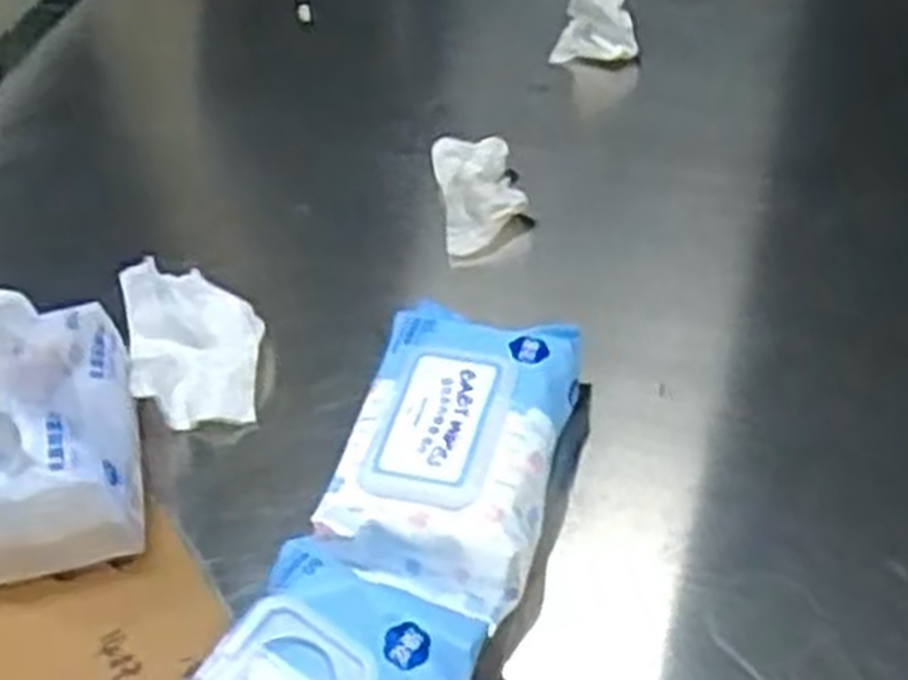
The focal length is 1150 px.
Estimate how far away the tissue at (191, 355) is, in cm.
70.2
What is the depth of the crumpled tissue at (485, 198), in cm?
77.9
